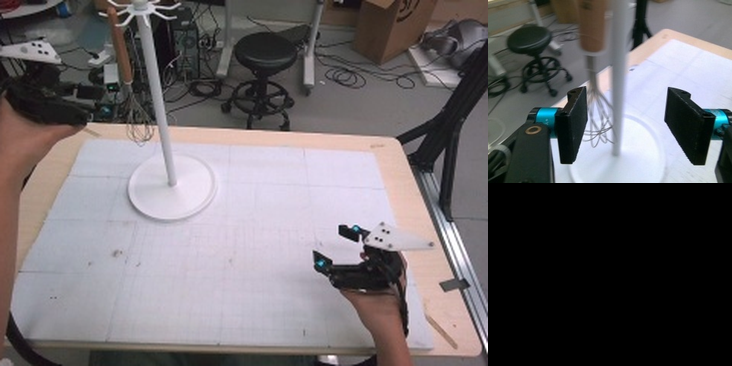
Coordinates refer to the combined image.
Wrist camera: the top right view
> Checking: how far is the stand pole @ (619,76) from my camera right now? Round it.
0.2 m.
> How far do you reckon pixel (694,18) is from the stand pole @ (619,76)? Round it.
2.6 m.
> how about pixel (503,40), is it farther than 0.8 m from the camera
Yes.
> So how far away from us is pixel (553,29) in this picture? Round it.
2.2 m.
> What's the z-distance of pixel (500,99) from the camera? Round it.
1.4 m.
